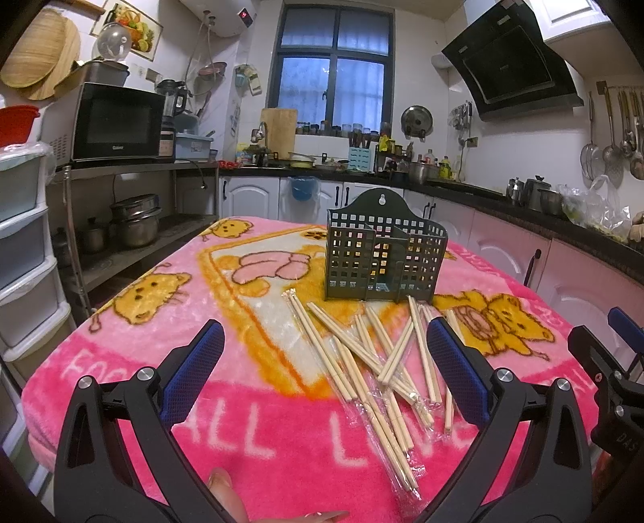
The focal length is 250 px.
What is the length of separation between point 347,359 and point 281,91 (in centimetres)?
243.2

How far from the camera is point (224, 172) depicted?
153.3cm

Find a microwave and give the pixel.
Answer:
[117,125]

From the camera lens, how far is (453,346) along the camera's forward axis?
0.08m

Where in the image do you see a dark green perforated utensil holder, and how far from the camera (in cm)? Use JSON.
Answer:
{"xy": [384, 258], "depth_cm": 37.9}

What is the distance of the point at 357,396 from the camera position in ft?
0.63

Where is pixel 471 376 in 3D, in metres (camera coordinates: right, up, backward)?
(0.050, -0.041, -0.065)

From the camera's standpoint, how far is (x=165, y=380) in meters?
0.06

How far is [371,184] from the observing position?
5.115 ft

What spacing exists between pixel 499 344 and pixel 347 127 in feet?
7.10

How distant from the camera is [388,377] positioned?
19.8 centimetres

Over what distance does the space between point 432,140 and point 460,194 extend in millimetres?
1405

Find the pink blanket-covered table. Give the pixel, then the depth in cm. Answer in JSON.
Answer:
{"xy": [161, 322], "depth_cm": 25.6}

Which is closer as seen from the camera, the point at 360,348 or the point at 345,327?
the point at 360,348

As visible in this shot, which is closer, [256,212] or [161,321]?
[161,321]

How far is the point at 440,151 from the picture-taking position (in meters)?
1.93

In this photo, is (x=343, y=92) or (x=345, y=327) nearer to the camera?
(x=345, y=327)

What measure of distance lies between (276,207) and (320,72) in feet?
4.85

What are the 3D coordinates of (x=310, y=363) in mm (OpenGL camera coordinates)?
(-12, -108, -232)

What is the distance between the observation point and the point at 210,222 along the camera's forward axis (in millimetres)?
1503
